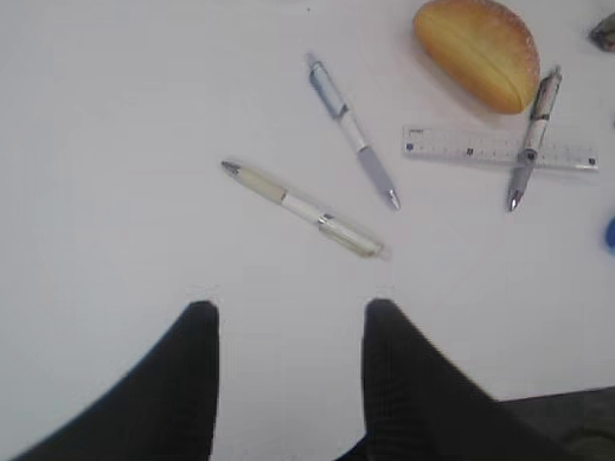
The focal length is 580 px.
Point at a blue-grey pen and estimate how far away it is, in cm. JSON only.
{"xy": [334, 102], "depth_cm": 47.6}
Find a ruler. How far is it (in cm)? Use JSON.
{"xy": [440, 143], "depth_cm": 48.5}
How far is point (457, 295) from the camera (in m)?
0.45
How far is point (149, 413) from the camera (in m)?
0.08
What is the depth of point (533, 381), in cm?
43.7
